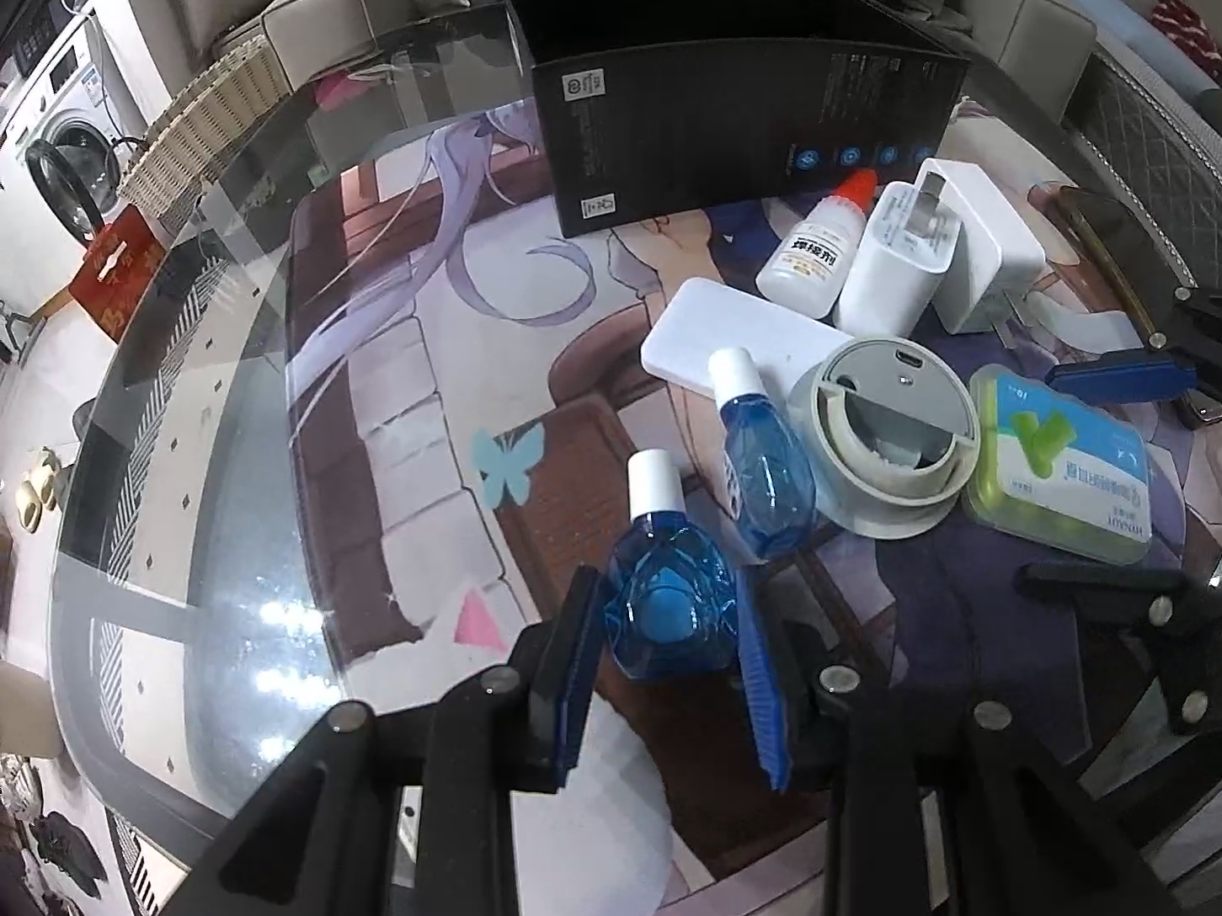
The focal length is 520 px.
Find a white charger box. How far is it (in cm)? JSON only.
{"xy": [999, 254], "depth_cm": 12.7}
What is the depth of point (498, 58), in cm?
31.5
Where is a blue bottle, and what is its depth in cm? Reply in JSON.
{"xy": [671, 611], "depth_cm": 11.2}
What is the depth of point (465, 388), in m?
0.153
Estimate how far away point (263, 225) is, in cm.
20.8
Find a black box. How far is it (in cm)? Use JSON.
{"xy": [717, 87], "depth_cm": 13.9}
